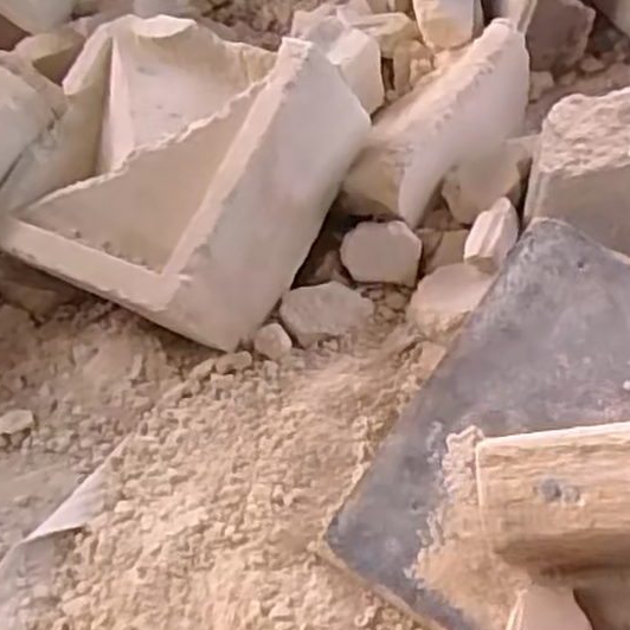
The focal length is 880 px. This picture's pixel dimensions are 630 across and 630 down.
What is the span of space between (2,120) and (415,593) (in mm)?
412

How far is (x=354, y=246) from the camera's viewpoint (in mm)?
601

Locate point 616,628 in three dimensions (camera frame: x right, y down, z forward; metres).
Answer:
(0.145, 0.151, 0.420)

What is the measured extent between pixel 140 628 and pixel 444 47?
47.2cm

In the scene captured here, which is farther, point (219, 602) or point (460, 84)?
point (460, 84)

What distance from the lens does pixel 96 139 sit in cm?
64.4

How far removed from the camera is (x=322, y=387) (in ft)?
1.76

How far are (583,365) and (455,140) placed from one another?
191 mm

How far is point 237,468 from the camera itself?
510 mm

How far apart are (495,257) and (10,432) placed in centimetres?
33.6

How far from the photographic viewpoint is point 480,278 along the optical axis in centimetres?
55.4

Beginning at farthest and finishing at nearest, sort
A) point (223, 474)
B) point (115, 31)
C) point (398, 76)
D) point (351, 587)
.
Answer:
point (398, 76)
point (115, 31)
point (223, 474)
point (351, 587)

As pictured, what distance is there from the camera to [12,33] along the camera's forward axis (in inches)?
29.10

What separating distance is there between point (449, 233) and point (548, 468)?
0.28 metres

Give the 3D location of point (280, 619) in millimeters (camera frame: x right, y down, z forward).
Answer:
(-17, 149, 437)

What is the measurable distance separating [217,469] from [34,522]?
0.410 feet

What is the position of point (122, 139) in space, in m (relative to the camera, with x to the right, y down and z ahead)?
(-0.132, -0.121, 0.609)

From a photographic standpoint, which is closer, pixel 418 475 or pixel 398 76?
pixel 418 475

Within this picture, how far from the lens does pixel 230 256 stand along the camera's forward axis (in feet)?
1.79

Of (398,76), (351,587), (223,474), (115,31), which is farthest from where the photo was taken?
(398,76)

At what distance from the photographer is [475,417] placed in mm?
481

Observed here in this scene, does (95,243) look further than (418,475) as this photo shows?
Yes

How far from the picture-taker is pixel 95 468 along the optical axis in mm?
560
